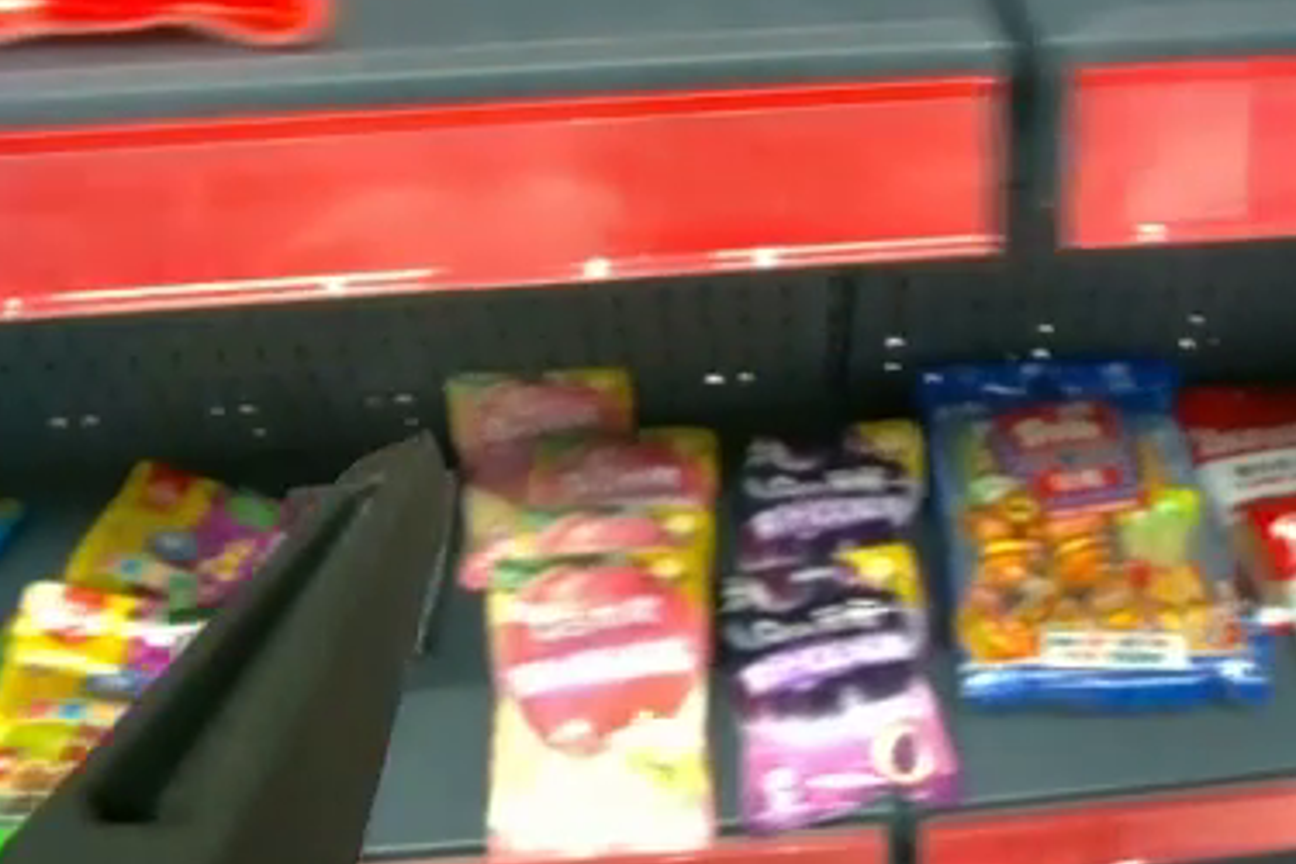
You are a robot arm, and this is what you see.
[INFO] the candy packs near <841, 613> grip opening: 0.11 meters
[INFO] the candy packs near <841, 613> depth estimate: 0.63 meters
